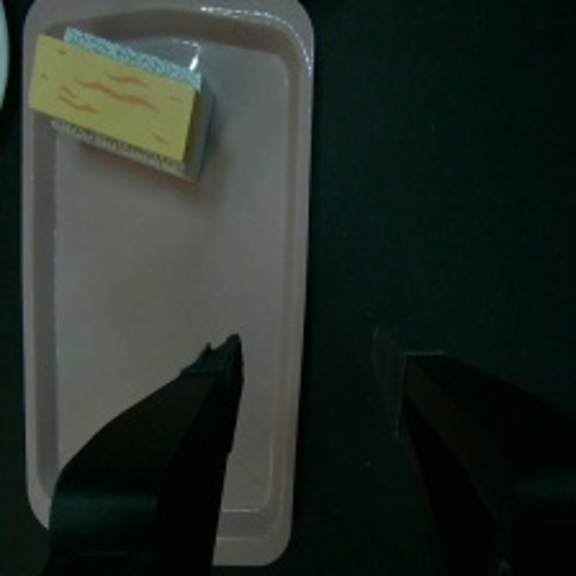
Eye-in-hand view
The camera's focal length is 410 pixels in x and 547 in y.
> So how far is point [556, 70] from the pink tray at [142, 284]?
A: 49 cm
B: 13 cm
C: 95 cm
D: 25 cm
D
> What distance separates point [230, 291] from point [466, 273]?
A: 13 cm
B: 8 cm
A
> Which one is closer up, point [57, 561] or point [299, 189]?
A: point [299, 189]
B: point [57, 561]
B
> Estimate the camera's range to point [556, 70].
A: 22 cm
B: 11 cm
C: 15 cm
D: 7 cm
A
